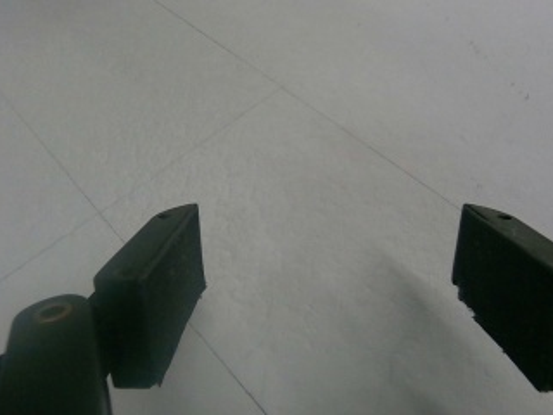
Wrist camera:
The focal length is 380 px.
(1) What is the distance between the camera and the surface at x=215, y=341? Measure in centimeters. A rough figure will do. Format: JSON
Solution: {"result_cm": 12}
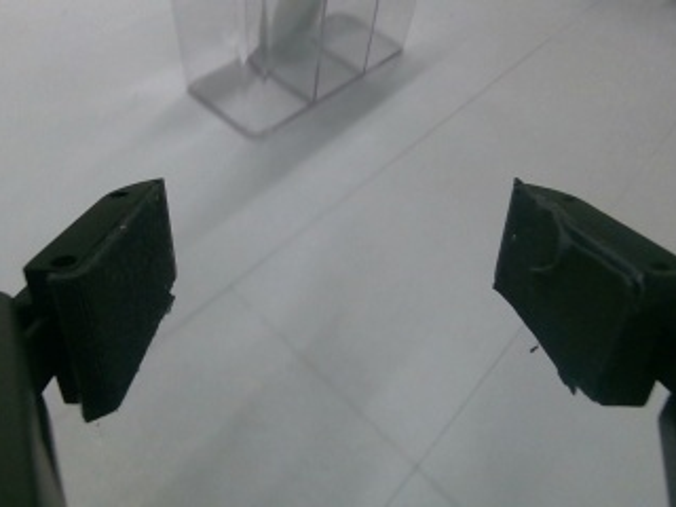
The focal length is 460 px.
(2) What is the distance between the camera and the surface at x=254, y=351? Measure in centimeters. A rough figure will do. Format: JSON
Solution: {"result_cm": 17}
